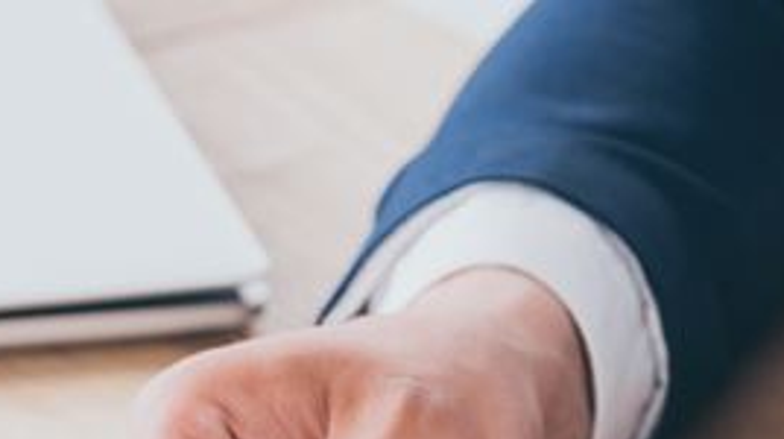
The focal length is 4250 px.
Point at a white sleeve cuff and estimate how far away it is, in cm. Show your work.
Pixel: (568, 279)
Edge pixels: (434, 203), (656, 422)
Size in the image = sqrt((656 - 434)**2 + (422 - 203)**2) = 312 px
Actual size ~ 7.6 cm
Distance = focal length * actual size / size in the image = 4250 * 7.6 / 312 = 103.5 cm
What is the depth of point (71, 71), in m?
1.19
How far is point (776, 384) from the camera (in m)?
1.07
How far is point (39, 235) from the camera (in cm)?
109.5
